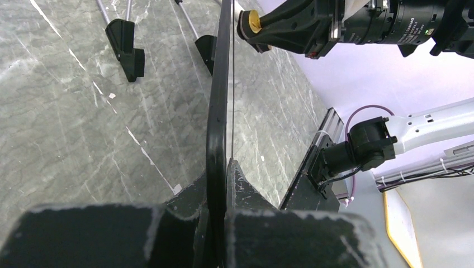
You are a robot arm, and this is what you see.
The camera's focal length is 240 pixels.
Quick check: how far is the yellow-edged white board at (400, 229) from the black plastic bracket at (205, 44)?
Approx. 31.3 inches.

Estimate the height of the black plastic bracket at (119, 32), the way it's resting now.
Approx. 1.5 inches.

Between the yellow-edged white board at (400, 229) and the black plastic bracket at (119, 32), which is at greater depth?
The yellow-edged white board.

